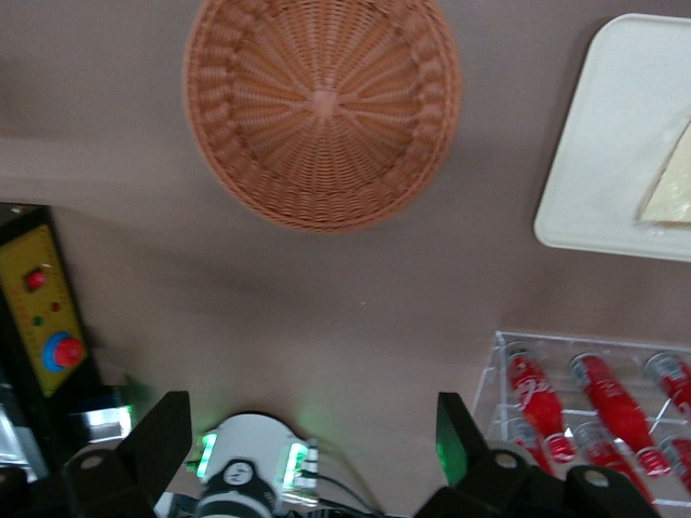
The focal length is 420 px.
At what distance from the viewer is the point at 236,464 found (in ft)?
2.10

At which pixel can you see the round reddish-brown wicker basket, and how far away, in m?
(321, 108), 0.488 m

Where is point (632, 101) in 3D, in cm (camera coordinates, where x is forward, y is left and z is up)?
(47.1, -32.1, 18.4)

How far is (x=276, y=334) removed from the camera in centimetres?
65.4

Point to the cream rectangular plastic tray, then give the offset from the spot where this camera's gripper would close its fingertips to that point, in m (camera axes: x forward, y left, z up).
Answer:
(614, 161), offset (0.338, -0.333, 0.177)

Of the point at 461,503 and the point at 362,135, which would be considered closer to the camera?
the point at 461,503

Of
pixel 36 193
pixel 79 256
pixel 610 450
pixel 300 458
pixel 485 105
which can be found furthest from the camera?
pixel 300 458

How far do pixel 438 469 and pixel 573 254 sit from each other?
18.56 inches

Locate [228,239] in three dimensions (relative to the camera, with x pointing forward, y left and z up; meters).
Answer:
(0.584, 0.168, 0.036)

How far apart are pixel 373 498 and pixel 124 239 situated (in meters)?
0.66

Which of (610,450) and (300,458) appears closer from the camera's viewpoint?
(610,450)

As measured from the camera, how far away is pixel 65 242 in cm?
60.0

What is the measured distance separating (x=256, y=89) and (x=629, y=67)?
41.6 centimetres

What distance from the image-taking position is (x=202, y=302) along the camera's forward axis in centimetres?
63.5

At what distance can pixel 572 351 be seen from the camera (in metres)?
0.64

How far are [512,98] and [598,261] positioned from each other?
25.5cm

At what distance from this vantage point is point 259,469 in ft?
2.13

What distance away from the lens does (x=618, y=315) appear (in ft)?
1.98

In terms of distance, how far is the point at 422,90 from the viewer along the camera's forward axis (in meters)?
0.47
